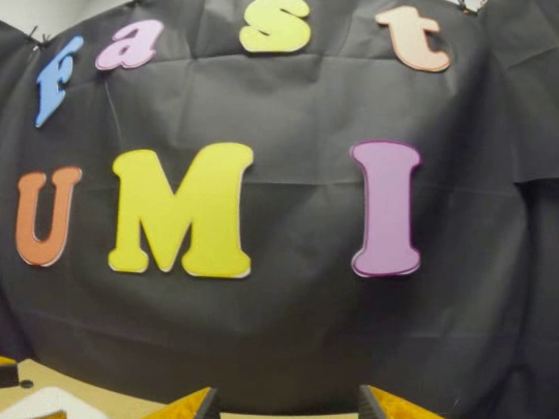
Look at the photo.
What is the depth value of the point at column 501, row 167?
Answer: It's about 75.9 cm away.
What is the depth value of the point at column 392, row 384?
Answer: It's about 69.0 cm away.
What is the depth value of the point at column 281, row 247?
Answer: It's about 72.2 cm away.
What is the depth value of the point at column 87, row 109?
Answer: It's about 79.9 cm away.
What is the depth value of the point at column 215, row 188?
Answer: It's about 74.9 cm away.
